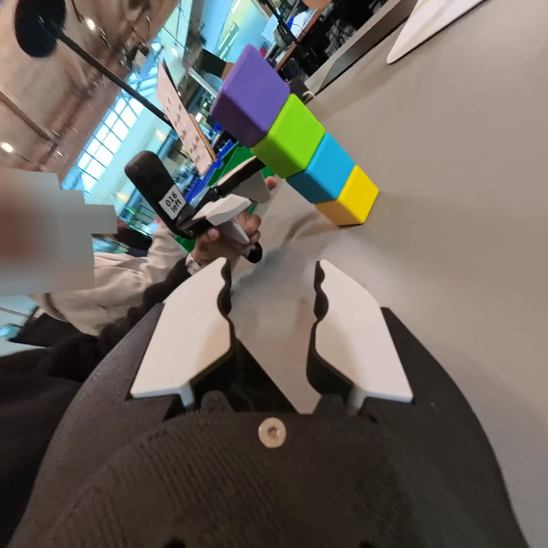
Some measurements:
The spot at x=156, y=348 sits 0.07 m from the camera.
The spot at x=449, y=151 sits 0.20 m from the camera.
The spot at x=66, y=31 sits 3.75 m from the camera.
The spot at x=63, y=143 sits 4.79 m from the camera.
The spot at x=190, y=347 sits 0.07 m from the camera.
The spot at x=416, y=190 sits 0.20 m from the camera.
